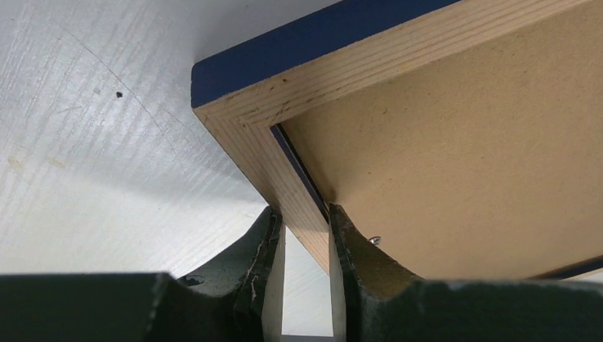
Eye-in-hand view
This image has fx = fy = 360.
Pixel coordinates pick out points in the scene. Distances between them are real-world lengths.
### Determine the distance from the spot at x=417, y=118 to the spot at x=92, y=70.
My estimate is 10.4 cm.

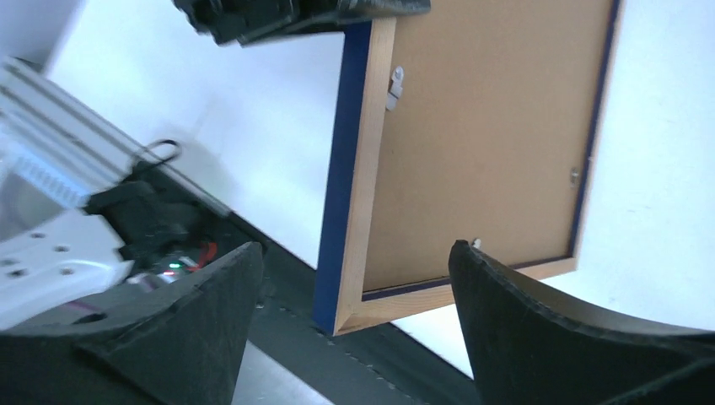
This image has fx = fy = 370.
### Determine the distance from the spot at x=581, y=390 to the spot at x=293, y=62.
My estimate is 42.5 cm.

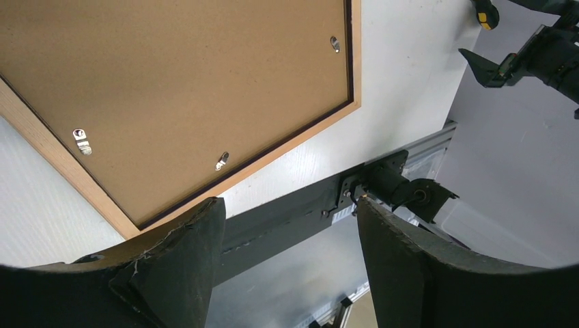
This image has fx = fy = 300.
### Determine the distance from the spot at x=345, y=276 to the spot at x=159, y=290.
My estimate is 79.4 cm.

